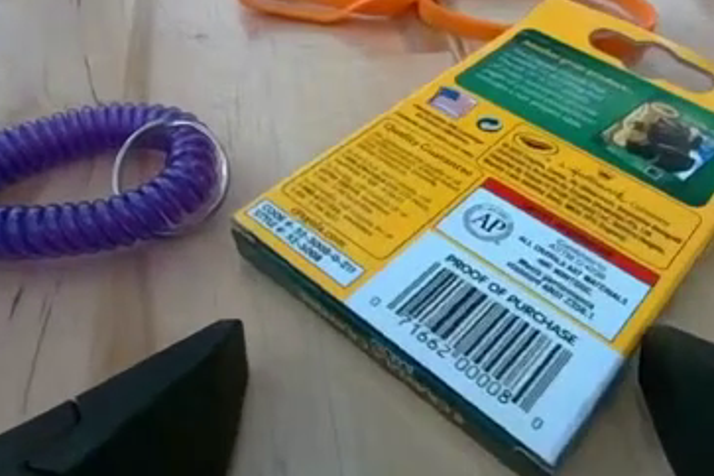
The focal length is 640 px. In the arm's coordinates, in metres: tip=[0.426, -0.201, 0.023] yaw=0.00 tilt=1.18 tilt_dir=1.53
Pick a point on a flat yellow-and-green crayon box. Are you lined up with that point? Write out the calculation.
Flat yellow-and-green crayon box: at (522, 268)
Where the gripper would land if lowered straight down: (446, 364)
Offset right in the image ~ 0.013 m
Offset up in the image ~ 0.016 m
Image right, in the arm's axes = (cos(yaw), sin(yaw)) = (cos(0.00), sin(0.00)) = (1.000, 0.000)
Image up, in the arm's axes = (-sin(yaw), cos(yaw)) = (0.000, 1.000)
Move = offset right * image right + offset up * image up = 0.013 * (1.000, 0.000) + 0.016 * (0.000, 1.000) = (0.013, 0.016) m
Goal = tip + move = (0.426, -0.201) + (0.013, 0.016) = (0.439, -0.185) m
Distance to move = sqrt(0.013**2 + 0.016**2) = 0.021 m
Lined up (within 0.02 m)? 0.021 >= 0.02, so no
